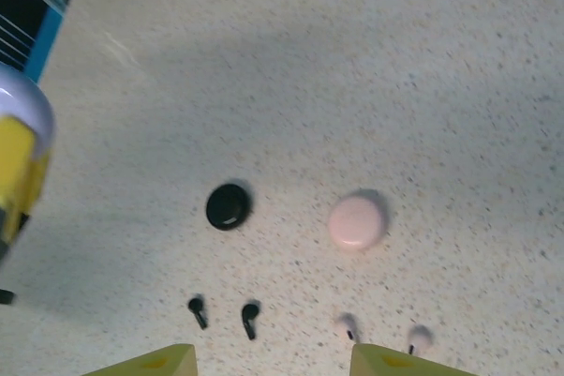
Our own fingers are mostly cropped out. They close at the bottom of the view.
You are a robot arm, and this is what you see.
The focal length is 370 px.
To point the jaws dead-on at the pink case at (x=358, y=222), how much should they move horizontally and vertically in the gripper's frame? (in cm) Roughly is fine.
Move the gripper 7 cm right and 6 cm down.

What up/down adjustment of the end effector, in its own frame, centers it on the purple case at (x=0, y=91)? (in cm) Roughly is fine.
Move the gripper 5 cm up.

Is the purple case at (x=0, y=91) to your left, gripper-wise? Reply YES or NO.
YES

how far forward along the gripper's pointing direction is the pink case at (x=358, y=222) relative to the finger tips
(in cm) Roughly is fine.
Looks like 21 cm.

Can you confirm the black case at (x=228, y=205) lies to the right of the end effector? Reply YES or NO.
NO

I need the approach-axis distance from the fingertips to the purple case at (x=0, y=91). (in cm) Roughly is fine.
Something like 11 cm.

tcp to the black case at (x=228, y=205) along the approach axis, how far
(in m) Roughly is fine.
About 0.27 m.

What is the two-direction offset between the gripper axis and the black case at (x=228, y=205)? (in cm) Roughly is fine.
Shift 4 cm left and 7 cm down.

